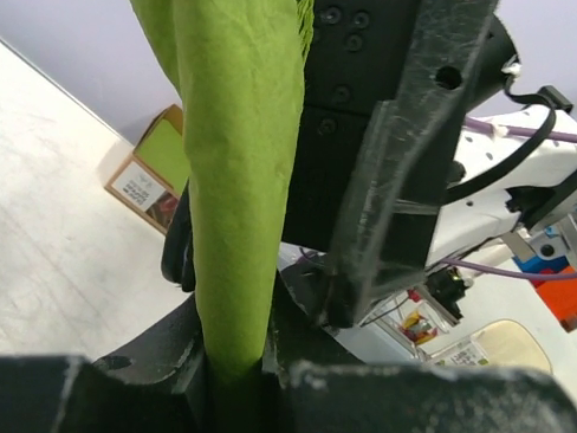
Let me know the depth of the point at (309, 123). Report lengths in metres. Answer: Depth: 0.166 m.
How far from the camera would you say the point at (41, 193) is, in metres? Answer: Depth: 0.460 m.
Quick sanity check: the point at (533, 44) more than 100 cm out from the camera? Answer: nope
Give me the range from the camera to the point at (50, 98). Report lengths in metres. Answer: Roughly 0.578 m from the viewpoint.
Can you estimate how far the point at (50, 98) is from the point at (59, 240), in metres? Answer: About 0.238 m.
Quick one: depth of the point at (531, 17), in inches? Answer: The depth is 24.7 in.
